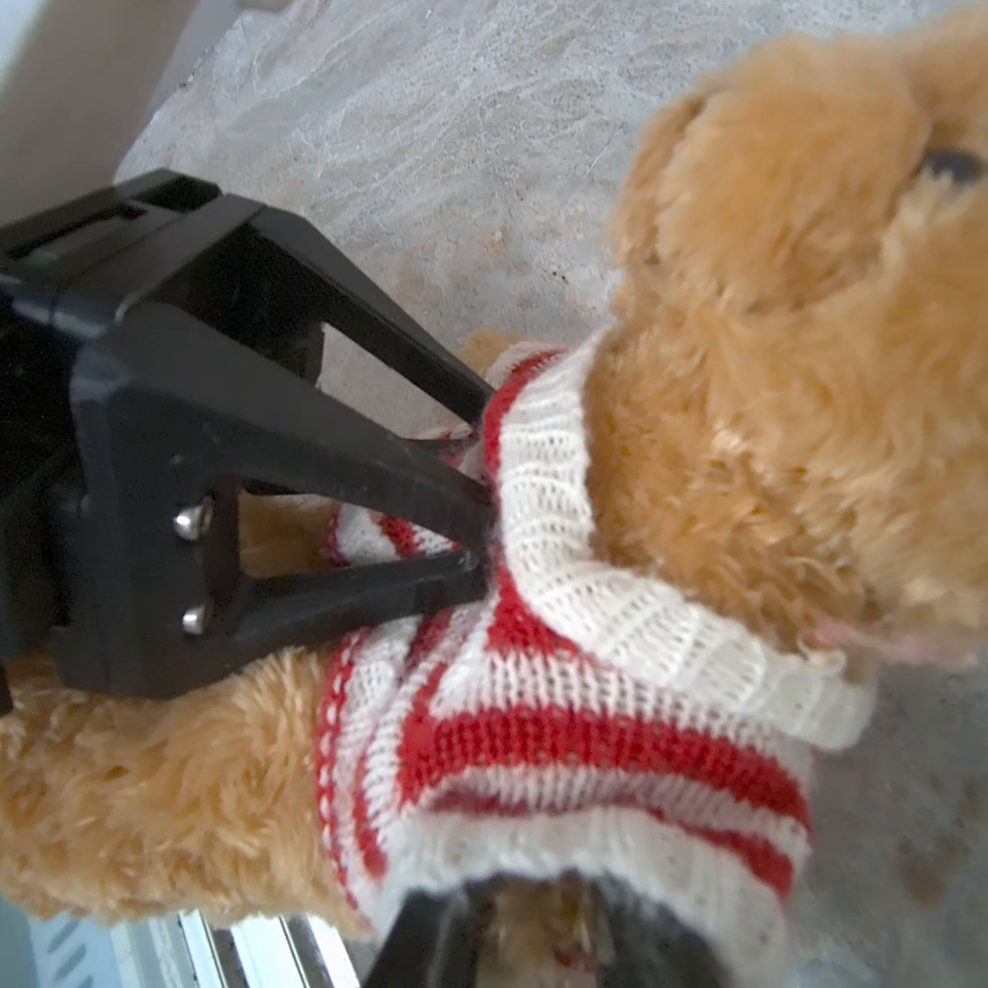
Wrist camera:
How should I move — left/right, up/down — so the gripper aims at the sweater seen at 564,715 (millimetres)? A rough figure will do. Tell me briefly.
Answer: Jog 6 mm right and 26 mm up.
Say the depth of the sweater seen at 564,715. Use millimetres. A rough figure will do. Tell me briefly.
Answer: About 81 mm.
